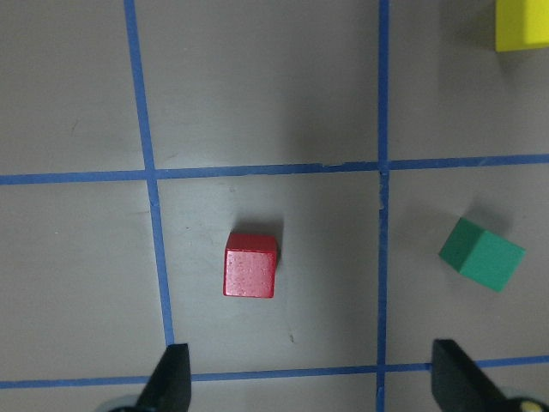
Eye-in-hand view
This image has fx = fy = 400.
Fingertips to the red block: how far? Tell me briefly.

22.0 centimetres.

